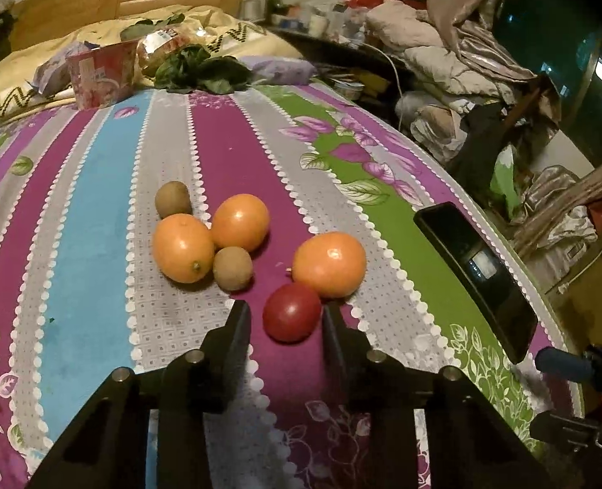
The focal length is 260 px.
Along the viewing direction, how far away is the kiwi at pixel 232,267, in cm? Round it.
The camera is 12 cm from the kiwi at pixel 232,267.
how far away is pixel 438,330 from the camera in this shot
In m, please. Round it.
The depth is 0.14 m.
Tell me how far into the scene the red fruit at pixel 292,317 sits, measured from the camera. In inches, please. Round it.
I'd estimate 4 in.
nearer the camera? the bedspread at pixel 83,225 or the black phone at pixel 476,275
The nearer one is the bedspread.
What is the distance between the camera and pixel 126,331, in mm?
It's about 101 mm away.
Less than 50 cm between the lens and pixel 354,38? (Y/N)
N
